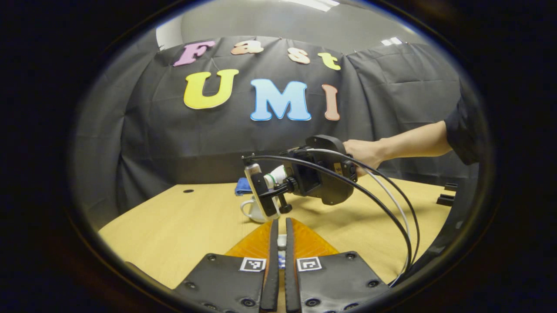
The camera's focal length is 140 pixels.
How far do you reckon the spot at pixel (178, 226) is from the spot at pixel (239, 60) (centimeters)? No need to be exact. Don't use digits. one hundred ten centimetres
How far do you reckon the spot at pixel (195, 157) is from the spot at pixel (372, 129) (centimeters)? No need to be exact. Don't use digits. one hundred twenty-one centimetres
How far do you reckon the spot at pixel (335, 80) is from the spot at pixel (285, 103) (centimeters)? No need to be exact. Don't use digits. fifty-three centimetres
If you measured from the camera, would the spot at pixel (372, 129) or the spot at pixel (239, 60) be closer? the spot at pixel (239, 60)
Next: the spot at pixel (178, 226) or the spot at pixel (213, 135), which is closer to the camera? the spot at pixel (178, 226)
The spot at pixel (335, 80) vs the spot at pixel (195, 157), which is nearer the lens? the spot at pixel (195, 157)
